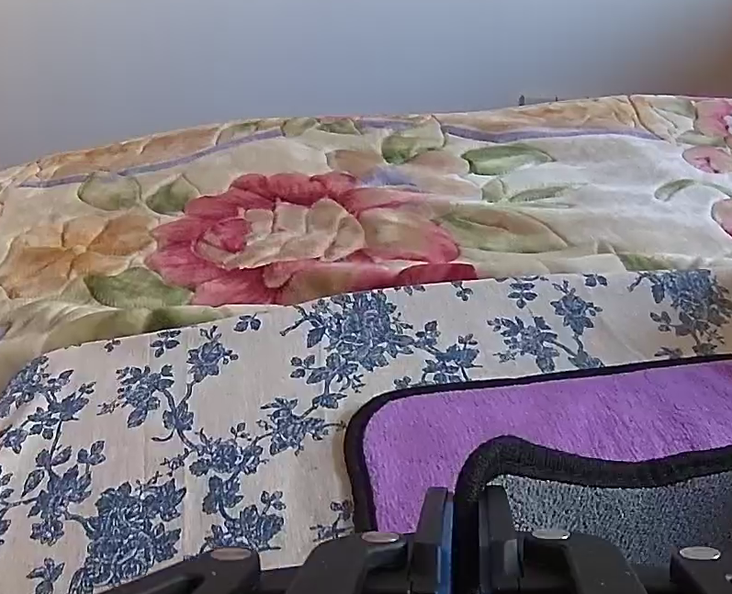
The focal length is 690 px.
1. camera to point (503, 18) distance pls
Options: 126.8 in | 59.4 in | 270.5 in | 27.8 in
59.4 in
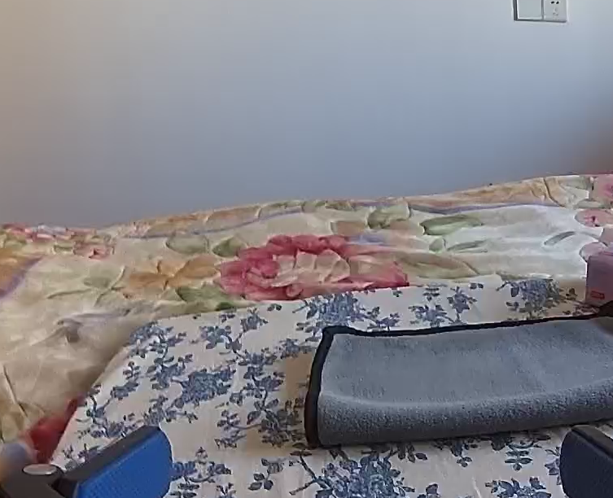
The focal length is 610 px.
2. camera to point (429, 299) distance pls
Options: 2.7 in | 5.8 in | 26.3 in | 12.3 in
26.3 in
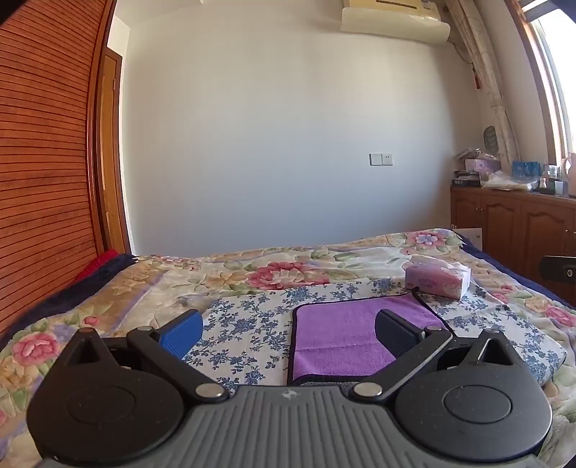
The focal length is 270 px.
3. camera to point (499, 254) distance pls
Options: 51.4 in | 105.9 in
51.4 in
